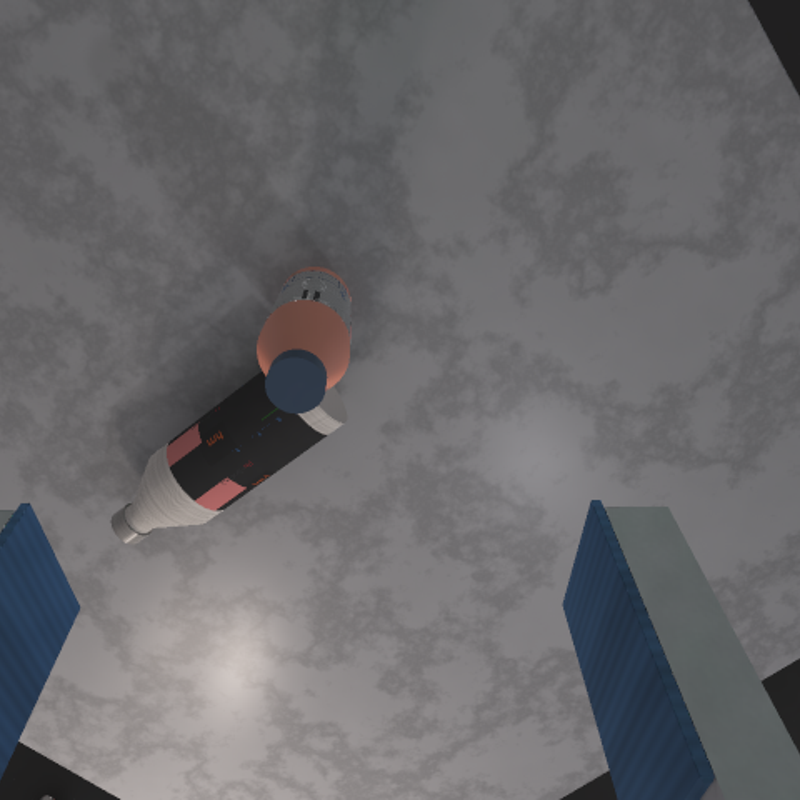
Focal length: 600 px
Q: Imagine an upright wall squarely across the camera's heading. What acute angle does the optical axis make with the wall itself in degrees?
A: ~24°
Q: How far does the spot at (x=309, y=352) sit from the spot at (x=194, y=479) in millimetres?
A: ~182 mm
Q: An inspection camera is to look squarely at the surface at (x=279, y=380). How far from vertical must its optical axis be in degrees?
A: ~0°
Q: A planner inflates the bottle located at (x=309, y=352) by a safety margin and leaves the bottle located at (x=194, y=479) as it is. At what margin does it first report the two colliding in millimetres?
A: ~6 mm
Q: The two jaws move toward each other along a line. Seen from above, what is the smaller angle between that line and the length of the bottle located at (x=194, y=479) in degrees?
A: ~37°
